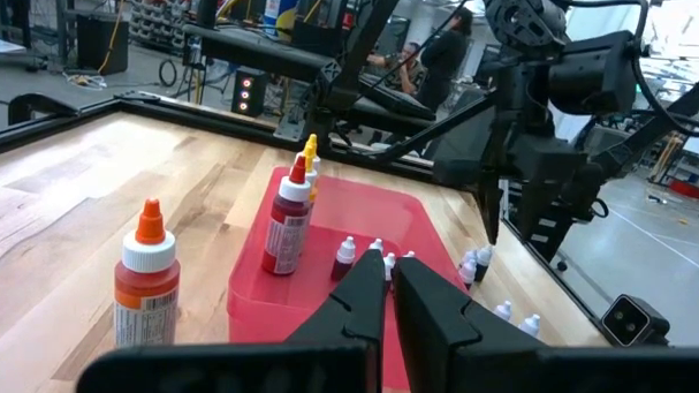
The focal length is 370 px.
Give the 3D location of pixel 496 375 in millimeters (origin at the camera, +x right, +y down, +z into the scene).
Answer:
(19, 23, 46)

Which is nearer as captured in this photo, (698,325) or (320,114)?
(320,114)

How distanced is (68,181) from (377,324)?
0.505 m

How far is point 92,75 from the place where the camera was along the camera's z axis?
367.6cm

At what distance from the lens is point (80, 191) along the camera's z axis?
428mm

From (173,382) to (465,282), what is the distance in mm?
462

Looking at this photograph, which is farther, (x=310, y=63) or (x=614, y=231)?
(x=614, y=231)

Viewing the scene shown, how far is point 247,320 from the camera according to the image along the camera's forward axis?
26.9 centimetres

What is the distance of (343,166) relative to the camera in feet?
2.533

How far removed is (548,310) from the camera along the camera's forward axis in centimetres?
47.1

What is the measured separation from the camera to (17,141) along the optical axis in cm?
47.8

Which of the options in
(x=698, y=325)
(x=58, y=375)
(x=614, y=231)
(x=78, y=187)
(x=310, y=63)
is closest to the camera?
(x=58, y=375)

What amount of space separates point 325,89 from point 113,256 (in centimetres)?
47.2

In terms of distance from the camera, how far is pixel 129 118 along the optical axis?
2.185 feet

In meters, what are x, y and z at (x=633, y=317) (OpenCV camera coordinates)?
(0.345, 0.147, 0.436)

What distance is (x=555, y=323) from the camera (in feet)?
1.483

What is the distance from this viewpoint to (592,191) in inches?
33.43

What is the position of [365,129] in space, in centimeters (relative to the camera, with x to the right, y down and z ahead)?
(4.7, -19.1, 107.0)

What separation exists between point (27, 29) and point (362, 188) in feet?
15.316

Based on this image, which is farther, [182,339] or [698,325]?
[698,325]

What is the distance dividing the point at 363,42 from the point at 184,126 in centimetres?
36.5

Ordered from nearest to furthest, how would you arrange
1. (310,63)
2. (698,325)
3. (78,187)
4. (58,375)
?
(58,375) → (78,187) → (310,63) → (698,325)

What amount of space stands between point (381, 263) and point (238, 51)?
43.66 inches
